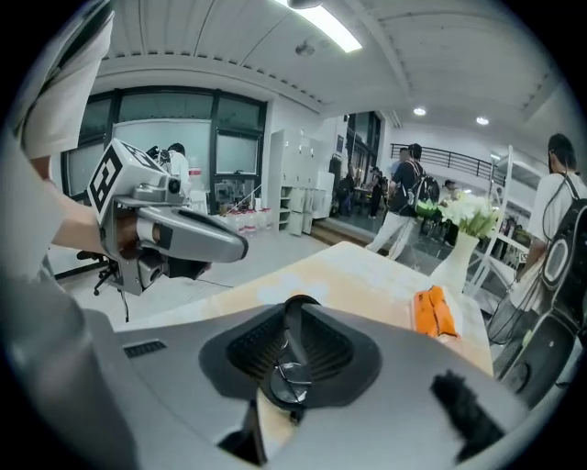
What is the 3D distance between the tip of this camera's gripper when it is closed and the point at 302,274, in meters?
0.276

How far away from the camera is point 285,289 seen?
31.6 cm

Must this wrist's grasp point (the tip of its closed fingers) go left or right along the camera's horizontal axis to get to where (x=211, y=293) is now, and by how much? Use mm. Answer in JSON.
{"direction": "left", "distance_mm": 880}

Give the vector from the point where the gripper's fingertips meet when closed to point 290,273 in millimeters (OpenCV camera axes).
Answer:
(-13, 49, 270)

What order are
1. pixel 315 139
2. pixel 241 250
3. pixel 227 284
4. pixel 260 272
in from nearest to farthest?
1. pixel 241 250
2. pixel 227 284
3. pixel 260 272
4. pixel 315 139

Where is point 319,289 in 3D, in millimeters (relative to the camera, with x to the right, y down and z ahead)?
(55, 131, 325)

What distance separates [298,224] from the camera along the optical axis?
2.580m

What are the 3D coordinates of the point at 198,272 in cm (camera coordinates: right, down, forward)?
(-12.3, 4.4, 14.8)

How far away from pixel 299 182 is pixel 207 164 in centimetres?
165.1

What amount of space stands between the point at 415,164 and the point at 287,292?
1.896 metres

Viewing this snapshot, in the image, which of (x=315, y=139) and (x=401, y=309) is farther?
(x=315, y=139)

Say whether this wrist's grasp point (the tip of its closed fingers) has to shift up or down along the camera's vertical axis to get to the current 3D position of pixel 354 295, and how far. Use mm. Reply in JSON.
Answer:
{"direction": "down", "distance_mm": 91}

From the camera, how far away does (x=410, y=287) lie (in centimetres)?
32.8

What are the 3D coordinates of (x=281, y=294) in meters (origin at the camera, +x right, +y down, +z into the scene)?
(-0.037, 0.132, 0.301)

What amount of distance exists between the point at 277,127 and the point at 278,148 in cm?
54.2

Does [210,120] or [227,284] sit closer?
[227,284]

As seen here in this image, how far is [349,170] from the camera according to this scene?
10.303ft

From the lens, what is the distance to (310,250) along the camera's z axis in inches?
88.37

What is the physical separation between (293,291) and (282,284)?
0.120 feet

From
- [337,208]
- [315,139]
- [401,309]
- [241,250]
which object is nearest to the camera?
[241,250]

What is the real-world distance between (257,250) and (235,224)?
0.594 metres

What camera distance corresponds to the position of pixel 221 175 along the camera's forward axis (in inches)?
82.78

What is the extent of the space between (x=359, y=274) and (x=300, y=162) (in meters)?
2.355

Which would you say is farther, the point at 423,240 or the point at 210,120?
the point at 423,240

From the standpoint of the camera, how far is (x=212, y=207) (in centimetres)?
220.8

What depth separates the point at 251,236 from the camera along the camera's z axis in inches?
94.60

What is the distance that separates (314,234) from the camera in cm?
271.4
